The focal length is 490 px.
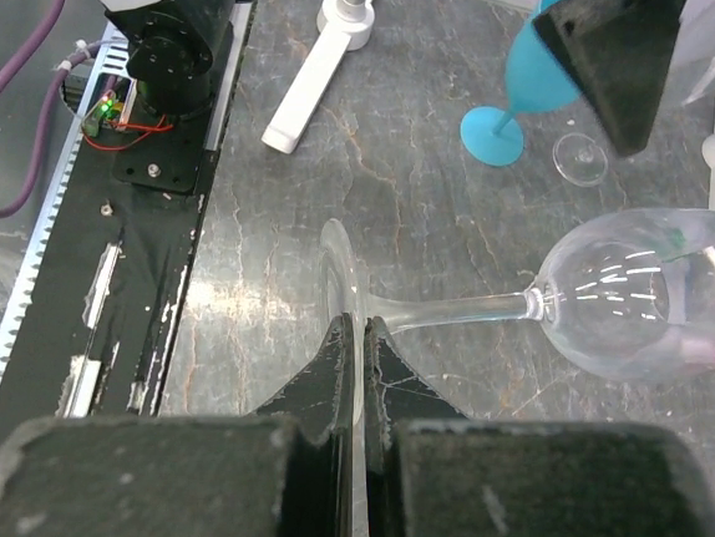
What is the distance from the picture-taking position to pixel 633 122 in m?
0.219

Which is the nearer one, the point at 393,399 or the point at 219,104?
the point at 393,399

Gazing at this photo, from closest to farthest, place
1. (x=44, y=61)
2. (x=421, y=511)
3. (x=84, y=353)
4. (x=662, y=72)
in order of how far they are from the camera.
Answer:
1. (x=421, y=511)
2. (x=662, y=72)
3. (x=84, y=353)
4. (x=44, y=61)

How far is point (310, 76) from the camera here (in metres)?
0.482

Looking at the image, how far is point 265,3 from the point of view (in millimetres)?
529

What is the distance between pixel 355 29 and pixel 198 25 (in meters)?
0.210

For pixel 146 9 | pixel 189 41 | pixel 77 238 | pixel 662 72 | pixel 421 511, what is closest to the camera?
pixel 421 511

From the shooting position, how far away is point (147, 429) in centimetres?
3.4

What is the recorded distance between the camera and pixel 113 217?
0.423m

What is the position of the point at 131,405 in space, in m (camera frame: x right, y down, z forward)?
(-0.178, 0.108, 0.383)

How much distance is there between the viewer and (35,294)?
39.2cm

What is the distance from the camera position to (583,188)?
53.5cm

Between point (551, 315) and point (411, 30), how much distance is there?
0.481 meters

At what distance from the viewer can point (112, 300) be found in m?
0.403

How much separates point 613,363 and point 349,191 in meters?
0.344

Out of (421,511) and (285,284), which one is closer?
(421,511)

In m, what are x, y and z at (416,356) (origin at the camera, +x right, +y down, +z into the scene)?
(0.054, 0.080, 0.440)

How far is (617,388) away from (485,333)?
0.478 feet

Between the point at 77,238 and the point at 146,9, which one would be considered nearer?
the point at 146,9

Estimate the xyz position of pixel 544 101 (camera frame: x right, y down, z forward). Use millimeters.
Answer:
(164, -146, 421)

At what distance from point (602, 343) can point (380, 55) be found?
458 mm

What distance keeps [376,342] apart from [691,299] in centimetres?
11.4

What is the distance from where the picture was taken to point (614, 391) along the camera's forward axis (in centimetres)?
46.7
